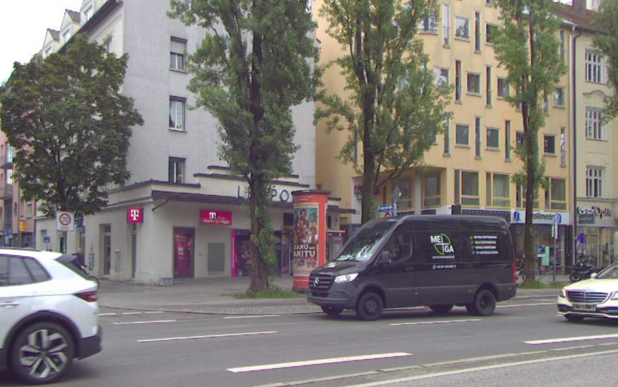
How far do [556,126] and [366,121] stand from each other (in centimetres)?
2111

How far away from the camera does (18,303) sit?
6.18 m

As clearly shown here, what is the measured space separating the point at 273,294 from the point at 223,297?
6.89 feet

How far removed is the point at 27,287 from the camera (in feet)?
20.8

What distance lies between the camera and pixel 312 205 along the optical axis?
23.0 metres

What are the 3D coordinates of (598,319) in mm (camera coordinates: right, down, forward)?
(6639, 2850, 14320)

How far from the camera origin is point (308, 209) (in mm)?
22958

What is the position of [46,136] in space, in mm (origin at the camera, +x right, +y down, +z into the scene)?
(-10990, -2349, 22714)

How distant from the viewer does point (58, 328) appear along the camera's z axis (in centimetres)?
644

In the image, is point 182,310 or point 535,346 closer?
point 535,346

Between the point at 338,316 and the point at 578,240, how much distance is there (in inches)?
1251

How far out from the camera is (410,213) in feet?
122

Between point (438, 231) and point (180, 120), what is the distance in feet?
67.5

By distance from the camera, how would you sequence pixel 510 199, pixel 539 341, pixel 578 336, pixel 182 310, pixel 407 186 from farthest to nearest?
1. pixel 407 186
2. pixel 510 199
3. pixel 182 310
4. pixel 578 336
5. pixel 539 341

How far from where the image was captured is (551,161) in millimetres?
39939

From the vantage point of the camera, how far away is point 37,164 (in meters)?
24.4

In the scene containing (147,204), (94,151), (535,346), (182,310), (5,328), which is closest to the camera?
(5,328)

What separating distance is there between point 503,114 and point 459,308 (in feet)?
77.7

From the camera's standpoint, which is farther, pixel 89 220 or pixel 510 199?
pixel 510 199

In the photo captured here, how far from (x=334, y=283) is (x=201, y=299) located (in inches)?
219

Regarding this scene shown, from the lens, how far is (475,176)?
120ft

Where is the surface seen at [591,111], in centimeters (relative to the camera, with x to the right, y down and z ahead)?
(1888, -521, 4261)
